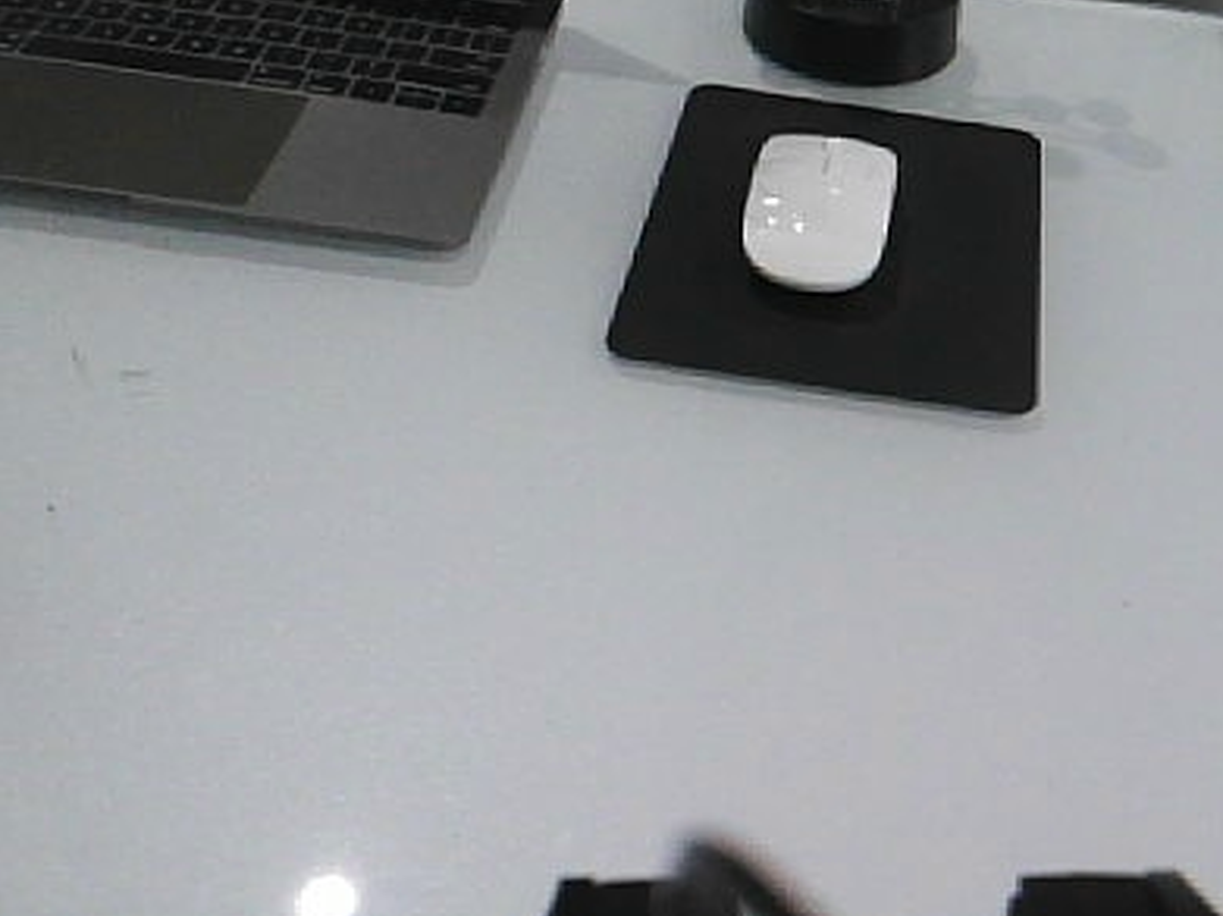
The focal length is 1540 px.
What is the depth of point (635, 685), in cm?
46.6
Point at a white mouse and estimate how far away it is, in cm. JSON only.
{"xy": [823, 189], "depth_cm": 62.5}
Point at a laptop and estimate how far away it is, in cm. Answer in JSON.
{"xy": [293, 45], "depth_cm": 68.1}
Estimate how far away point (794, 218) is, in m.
0.61
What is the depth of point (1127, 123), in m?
0.74
